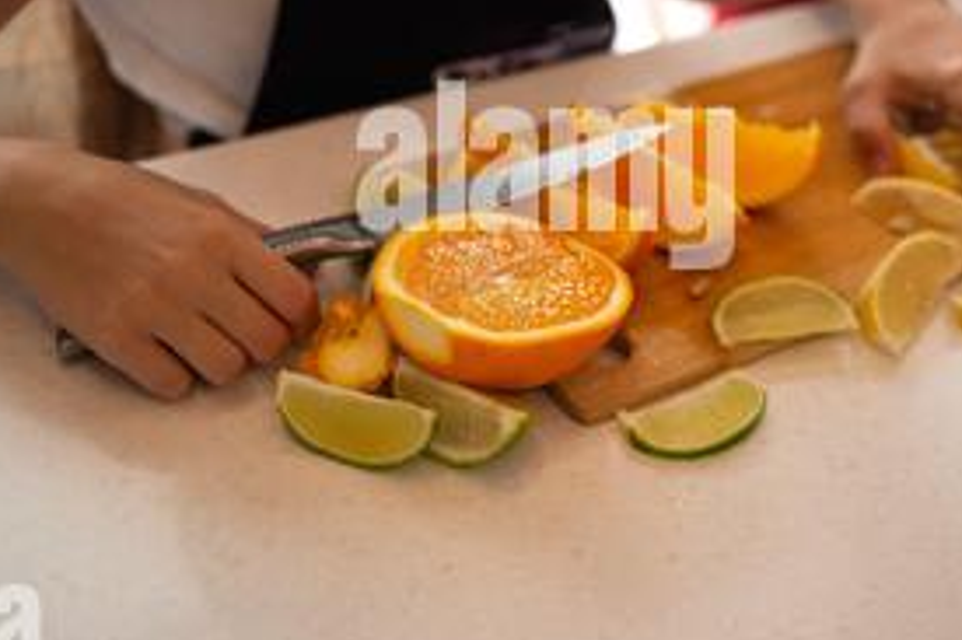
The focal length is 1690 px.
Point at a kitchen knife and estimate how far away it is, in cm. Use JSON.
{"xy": [487, 197], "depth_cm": 56.3}
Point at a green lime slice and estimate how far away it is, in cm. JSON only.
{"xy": [355, 424], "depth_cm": 50.0}
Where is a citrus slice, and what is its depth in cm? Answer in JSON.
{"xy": [498, 299], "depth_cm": 51.2}
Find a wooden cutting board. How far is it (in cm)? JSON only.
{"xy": [760, 246], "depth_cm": 58.3}
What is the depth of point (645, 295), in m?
0.56
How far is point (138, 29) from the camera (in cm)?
65.5
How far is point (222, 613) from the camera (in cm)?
46.0
